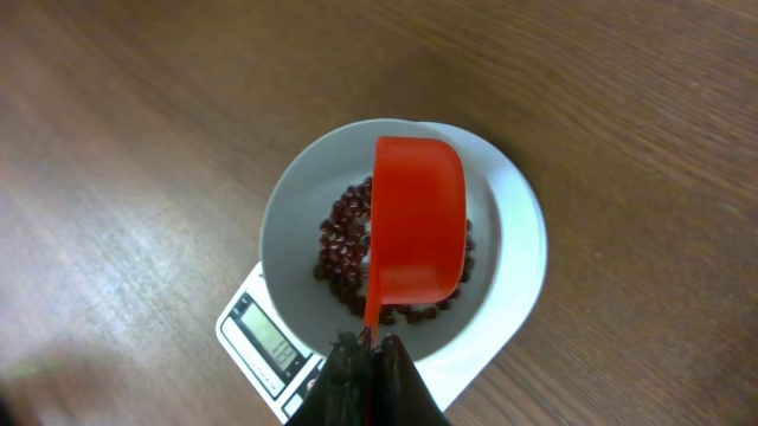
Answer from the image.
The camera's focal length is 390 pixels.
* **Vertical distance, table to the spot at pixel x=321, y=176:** 69 millimeters.
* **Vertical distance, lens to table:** 258 millimeters.
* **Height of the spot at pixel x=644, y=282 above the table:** 0 millimeters.
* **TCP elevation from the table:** 163 millimeters.
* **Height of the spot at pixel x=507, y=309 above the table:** 37 millimeters.
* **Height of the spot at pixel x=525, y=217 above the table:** 40 millimeters.
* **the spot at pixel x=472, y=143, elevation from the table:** 40 millimeters.
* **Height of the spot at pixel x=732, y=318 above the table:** 0 millimeters.
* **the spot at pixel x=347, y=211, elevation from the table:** 47 millimeters.
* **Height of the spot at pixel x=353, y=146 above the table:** 75 millimeters.
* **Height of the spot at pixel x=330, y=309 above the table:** 58 millimeters.
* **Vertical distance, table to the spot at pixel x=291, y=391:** 17 millimeters.
